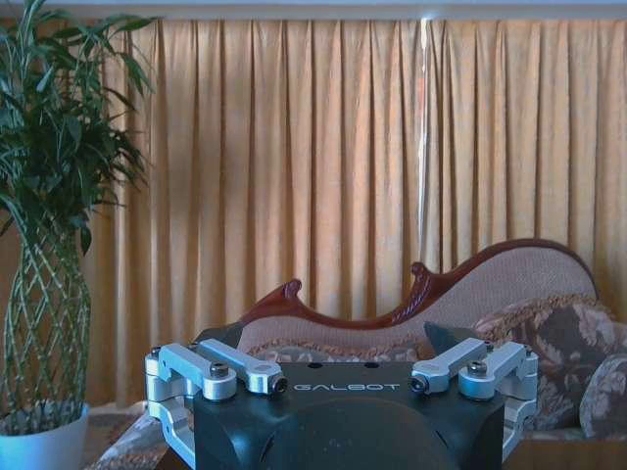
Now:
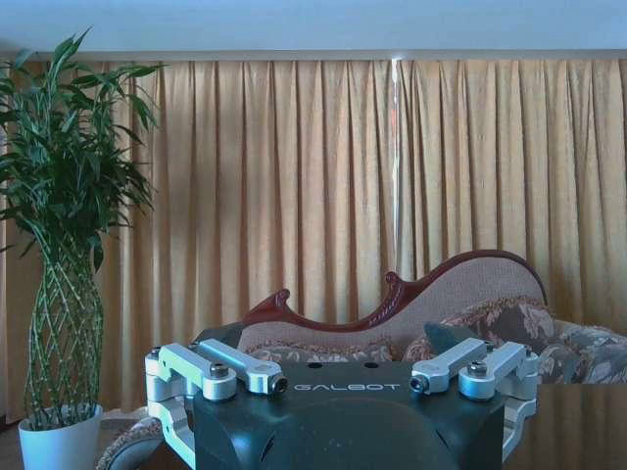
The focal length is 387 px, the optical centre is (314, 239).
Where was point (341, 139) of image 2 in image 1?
[361, 111]
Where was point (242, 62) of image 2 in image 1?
[251, 21]
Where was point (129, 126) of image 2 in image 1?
[124, 92]
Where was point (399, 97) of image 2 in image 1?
[428, 63]
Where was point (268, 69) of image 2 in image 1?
[281, 29]
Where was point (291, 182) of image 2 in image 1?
[304, 159]
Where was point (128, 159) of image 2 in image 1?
[120, 128]
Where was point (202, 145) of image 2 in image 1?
[205, 116]
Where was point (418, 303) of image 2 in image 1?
[449, 298]
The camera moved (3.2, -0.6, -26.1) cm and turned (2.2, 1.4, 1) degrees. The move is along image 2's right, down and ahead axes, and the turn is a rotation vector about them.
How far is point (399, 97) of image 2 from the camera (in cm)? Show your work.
In image 1: (428, 63)
Lens distortion: small
Without the rotation = (428, 63) rotated by (-2.2, -1.4, -1) degrees = (413, 80)
Parallax in y = 80 - 97 = -17 px
Pixels from centre = 80 - 239 = -159 px
Depth = (focal length * move down - pixels from centre * move ahead) / parallax = (387 * (-0.6) - (-159) * (-26.1)) / (-17) = (-232.2 - 4149.9) / (-17) = -4382.1 / (-17) = 257.8 cm
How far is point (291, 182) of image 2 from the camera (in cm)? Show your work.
In image 1: (304, 159)
Lens distortion: small
Without the rotation = (304, 159) rotated by (-2.2, -1.4, -1) degrees = (293, 175)
Parallax in y = 175 - 182 = -7 px, too small to triangulate
Depth by eye ~ 253.2 cm
